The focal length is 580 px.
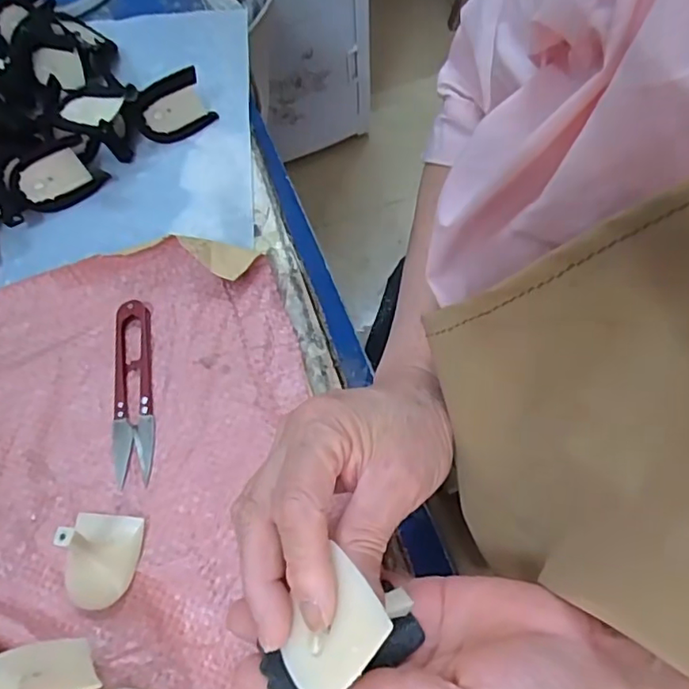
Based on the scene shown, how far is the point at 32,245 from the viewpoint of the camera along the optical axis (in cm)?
41.1

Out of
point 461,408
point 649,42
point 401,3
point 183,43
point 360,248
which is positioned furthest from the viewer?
point 401,3

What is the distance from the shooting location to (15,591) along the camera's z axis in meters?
0.327

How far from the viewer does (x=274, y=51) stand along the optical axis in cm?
93.5

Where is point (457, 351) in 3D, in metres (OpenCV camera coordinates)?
(0.048, 0.003, 0.249)

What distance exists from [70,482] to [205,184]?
8.76 inches

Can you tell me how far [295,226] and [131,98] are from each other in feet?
0.559

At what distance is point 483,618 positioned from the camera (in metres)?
0.246

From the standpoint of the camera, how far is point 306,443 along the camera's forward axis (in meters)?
0.230

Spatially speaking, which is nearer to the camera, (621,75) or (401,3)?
(621,75)

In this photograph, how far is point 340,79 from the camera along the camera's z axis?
1065 mm

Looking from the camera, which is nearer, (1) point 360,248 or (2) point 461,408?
(2) point 461,408

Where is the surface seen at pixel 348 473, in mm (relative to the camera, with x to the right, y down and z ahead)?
(2, 55, 245)

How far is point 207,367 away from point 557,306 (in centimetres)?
22.9

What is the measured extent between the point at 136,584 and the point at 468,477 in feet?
0.636

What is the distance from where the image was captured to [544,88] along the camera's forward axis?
0.254m

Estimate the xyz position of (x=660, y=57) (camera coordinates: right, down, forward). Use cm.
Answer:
(9.8, -8.9, 18.1)

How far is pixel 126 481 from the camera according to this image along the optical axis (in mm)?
347

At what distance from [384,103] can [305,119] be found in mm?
234

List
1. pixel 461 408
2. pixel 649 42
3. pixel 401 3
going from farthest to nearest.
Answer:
pixel 401 3
pixel 461 408
pixel 649 42

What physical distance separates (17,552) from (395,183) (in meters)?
1.026

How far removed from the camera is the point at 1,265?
1.334 feet

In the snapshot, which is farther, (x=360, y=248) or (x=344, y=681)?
(x=360, y=248)
